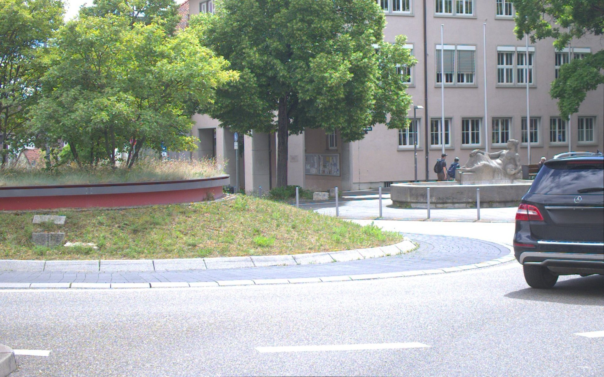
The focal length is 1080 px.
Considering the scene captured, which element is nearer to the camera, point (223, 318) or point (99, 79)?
point (223, 318)

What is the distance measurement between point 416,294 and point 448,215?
21145mm

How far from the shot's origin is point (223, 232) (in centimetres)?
1775

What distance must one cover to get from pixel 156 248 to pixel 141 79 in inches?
144

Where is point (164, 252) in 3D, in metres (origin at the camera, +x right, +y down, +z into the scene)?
(-2.08, 1.03, 16.53)

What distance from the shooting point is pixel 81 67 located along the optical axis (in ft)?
60.8

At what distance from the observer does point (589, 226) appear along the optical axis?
12.6 m

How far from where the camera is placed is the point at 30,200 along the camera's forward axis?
17697mm

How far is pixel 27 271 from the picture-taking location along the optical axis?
15.5 m

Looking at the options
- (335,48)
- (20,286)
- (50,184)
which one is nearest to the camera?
(20,286)

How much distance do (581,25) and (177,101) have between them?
37849 mm

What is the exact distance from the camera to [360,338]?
983 centimetres

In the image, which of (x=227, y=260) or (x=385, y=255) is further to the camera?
(x=385, y=255)

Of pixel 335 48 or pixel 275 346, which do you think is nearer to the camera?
pixel 275 346

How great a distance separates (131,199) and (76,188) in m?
0.96

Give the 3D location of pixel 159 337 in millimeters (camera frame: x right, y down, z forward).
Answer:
(-1259, 1364, 9683)

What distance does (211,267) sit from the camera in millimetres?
16071

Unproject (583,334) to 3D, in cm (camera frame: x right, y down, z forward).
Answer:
(268, 141, 1021)

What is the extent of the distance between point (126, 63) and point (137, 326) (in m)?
9.65

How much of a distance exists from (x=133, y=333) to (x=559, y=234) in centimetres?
552

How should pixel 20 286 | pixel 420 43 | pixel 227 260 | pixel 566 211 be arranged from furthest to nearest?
1. pixel 420 43
2. pixel 227 260
3. pixel 20 286
4. pixel 566 211

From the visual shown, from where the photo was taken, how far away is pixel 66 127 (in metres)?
18.3

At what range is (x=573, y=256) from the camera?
41.4ft
